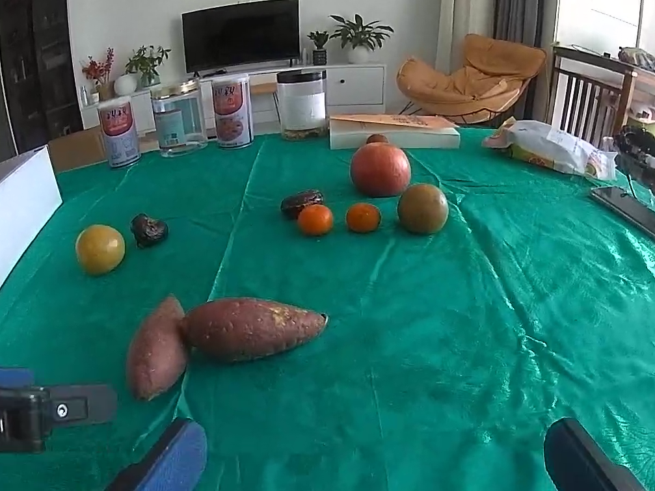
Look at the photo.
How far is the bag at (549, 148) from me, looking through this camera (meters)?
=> 0.526 m
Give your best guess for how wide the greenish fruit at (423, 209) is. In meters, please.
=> 0.049 m
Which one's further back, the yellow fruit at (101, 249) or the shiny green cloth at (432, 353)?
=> The yellow fruit
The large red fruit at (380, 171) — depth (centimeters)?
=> 41.1 cm
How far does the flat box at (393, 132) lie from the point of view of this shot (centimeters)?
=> 57.1 cm
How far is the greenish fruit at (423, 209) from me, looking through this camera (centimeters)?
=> 36.0 cm
